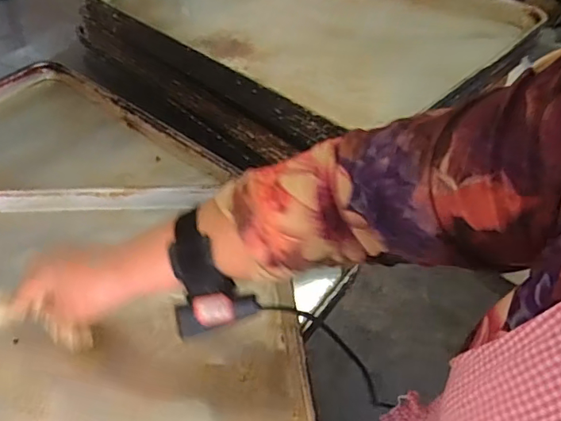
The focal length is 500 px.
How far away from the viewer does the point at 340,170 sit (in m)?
0.353

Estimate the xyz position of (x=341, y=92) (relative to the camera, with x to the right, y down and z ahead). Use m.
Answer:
(0.072, -0.147, 0.649)

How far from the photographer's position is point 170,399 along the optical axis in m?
0.443

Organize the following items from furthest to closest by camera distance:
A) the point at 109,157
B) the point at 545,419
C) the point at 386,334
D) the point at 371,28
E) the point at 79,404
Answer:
the point at 386,334
the point at 371,28
the point at 109,157
the point at 79,404
the point at 545,419

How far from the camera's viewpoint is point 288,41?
746mm

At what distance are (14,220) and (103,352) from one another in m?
0.239

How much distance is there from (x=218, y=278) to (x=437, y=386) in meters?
1.206

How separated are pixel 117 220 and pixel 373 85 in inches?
14.61

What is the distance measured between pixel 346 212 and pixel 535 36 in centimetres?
52.8

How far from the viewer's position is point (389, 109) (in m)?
0.619

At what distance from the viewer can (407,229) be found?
0.328m

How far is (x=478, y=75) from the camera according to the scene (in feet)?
2.108

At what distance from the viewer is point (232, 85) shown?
640 mm

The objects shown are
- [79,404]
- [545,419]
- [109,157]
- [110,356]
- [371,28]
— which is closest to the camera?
[545,419]

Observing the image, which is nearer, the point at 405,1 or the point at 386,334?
the point at 405,1

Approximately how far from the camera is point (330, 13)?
2.694 feet

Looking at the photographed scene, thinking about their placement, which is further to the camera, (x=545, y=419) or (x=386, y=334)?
(x=386, y=334)

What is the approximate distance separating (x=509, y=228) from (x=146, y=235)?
0.883 feet

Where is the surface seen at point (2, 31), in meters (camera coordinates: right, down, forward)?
(-0.555, -0.354, 0.955)

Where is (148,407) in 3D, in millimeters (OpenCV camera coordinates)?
(-121, 179, 432)

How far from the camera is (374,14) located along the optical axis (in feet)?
2.702

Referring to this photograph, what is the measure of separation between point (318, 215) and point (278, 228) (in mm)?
30
